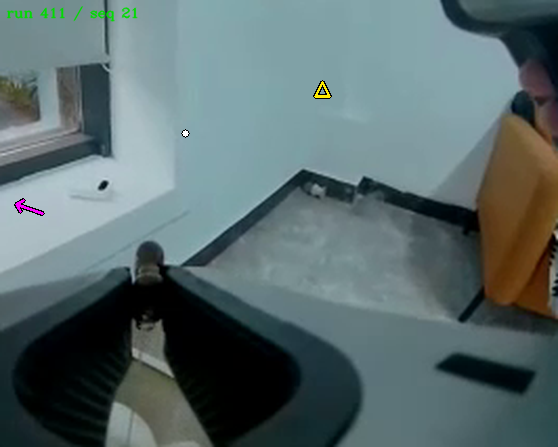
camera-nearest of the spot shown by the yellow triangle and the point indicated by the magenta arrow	The point indicated by the magenta arrow
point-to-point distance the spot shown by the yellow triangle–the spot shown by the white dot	96 centimeters
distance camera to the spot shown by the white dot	68 centimeters
